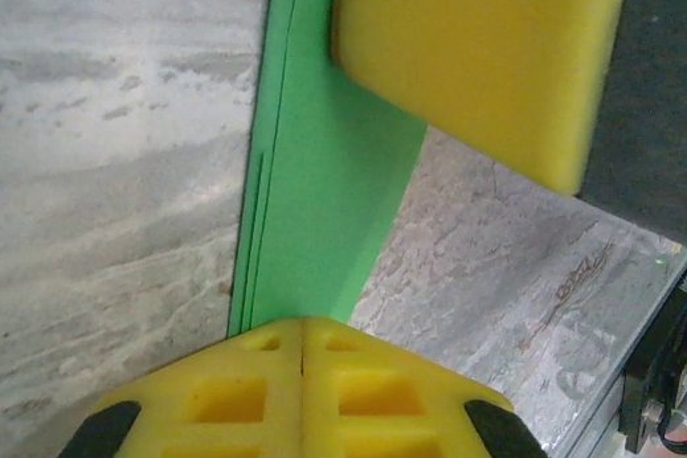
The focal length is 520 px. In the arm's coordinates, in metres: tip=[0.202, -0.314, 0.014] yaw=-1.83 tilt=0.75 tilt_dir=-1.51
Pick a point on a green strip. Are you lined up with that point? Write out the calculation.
Green strip: pixel (338, 154)
Spot straight below the gripper: (289, 342)
Offset right in the picture ≈ 0.009 m
Offset up in the picture ≈ 0.035 m
Picture right, in the arm's axes = (cos(yaw), sin(yaw)) = (cos(-1.83), sin(-1.83)) = (-0.256, -0.967)
Picture up, in the arm's axes = (-sin(yaw), cos(yaw)) = (0.967, -0.256)
Move = offset right * picture right + offset up * picture up = 0.009 * (-0.256, -0.967) + 0.035 * (0.967, -0.256) = (0.032, -0.018) m
New position = tip + move = (0.202, -0.314) + (0.032, -0.018) = (0.234, -0.332) m
Length of the move = sqrt(0.032^2 + (-0.018)^2) = 0.037 m
Lined up (within 0.02 m)? 0.037 >= 0.02, so no
